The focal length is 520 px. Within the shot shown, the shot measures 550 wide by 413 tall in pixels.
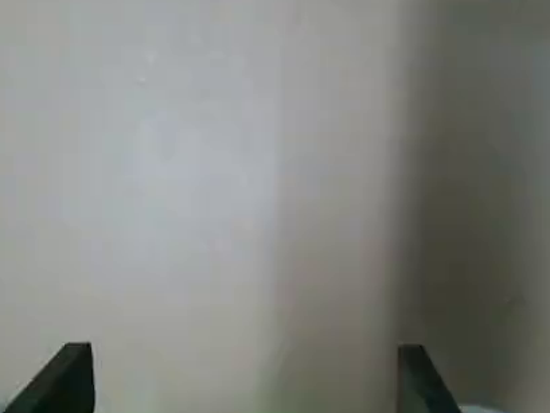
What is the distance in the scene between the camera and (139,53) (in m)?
0.55

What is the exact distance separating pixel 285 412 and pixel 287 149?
355 millimetres

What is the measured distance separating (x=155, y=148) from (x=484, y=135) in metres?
0.36

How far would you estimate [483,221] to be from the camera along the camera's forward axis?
590 mm

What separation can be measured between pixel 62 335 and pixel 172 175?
27.2cm

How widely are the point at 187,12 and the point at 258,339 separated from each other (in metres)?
0.40

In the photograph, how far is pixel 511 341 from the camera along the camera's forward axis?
2.094 feet

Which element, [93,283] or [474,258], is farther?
[93,283]

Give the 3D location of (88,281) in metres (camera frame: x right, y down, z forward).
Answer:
(-0.233, 0.093, 0.654)

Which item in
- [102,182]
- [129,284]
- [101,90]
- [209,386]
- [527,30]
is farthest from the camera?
[209,386]

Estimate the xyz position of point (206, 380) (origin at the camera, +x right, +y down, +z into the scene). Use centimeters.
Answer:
(-9.0, 22.6, 69.1)

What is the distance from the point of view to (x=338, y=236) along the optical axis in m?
0.61

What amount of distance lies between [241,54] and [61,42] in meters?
0.20

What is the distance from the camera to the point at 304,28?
53.3 centimetres

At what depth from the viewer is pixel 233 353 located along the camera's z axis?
67.3 cm

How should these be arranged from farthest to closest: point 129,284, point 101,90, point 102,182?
1. point 129,284
2. point 102,182
3. point 101,90

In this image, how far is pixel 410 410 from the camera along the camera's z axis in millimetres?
139

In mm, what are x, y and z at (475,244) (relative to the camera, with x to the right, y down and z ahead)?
(230, 43, 599)

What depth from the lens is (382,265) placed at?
0.62 metres

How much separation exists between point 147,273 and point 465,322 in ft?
1.28

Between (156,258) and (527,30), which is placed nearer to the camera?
(527,30)

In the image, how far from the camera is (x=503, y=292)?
0.62 meters
